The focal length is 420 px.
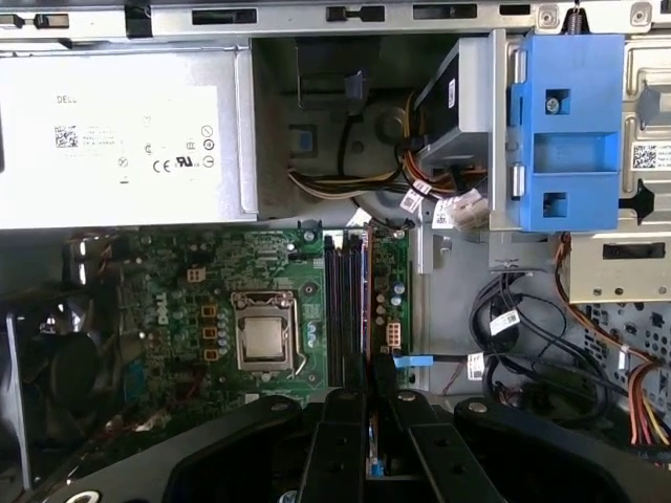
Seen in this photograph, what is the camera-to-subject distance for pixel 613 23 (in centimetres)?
17.3

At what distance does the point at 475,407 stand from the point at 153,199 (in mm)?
159

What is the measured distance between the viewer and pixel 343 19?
17.1 cm

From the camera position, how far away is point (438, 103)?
220 mm

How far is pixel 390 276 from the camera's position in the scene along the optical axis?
33.5cm

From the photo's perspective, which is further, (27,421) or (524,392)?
(524,392)

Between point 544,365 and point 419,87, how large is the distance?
9.82 inches

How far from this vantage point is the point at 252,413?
106mm

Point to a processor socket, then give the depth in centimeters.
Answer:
(263, 335), 33.7 centimeters

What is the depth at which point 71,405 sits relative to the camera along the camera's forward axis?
0.790ft

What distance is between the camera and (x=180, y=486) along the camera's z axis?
0.08m

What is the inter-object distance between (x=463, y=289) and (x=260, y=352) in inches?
7.04

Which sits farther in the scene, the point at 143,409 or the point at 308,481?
the point at 143,409

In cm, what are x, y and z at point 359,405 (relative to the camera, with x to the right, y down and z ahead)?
(0.6, 4.0, 11.2)

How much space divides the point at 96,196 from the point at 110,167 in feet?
0.05

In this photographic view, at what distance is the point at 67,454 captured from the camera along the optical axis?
23.5 centimetres

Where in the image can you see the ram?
[367, 351]

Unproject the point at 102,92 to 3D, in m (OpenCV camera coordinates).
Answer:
(-0.105, -0.073, 0.184)

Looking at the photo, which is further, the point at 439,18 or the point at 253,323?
the point at 253,323
